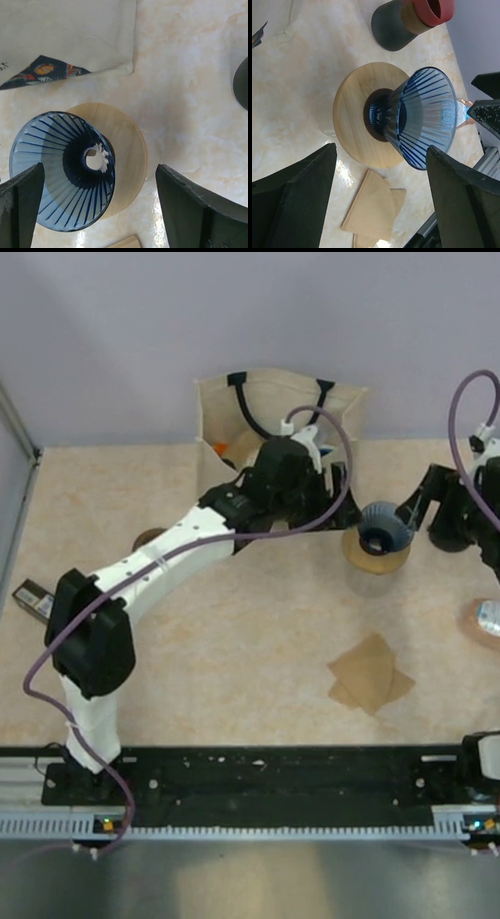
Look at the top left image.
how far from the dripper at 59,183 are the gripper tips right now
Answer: About 9.7 cm
